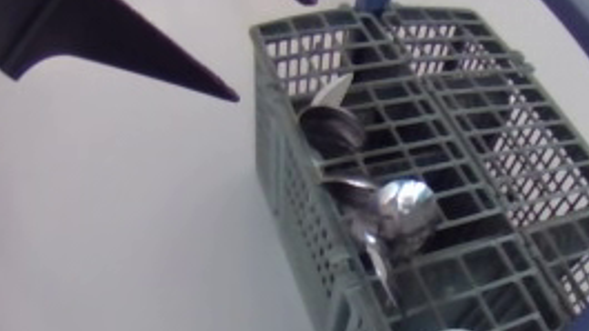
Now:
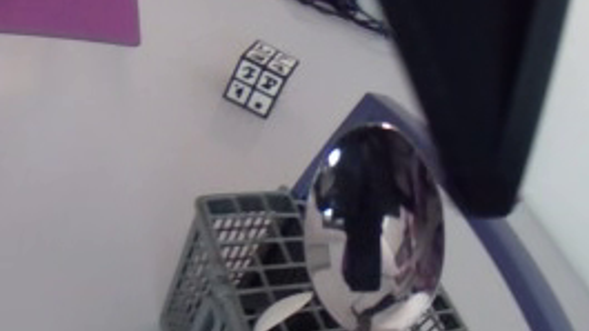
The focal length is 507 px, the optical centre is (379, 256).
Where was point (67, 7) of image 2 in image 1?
out of view
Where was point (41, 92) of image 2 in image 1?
[134, 2]
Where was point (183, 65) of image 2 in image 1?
out of view
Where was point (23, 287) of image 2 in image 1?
[124, 163]
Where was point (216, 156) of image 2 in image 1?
hidden
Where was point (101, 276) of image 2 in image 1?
[200, 139]
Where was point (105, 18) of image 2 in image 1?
out of view
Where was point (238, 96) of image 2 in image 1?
out of view
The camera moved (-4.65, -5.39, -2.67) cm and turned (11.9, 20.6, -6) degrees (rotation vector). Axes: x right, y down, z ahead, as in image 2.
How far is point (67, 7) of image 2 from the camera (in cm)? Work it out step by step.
Same point in image 1: out of view, so can't triangulate
Estimated depth ≈ 50.7 cm
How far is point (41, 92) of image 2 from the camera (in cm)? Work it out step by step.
Same point in image 1: (134, 2)
Lens distortion: too large to triangulate
Estimated depth ≈ 40.2 cm
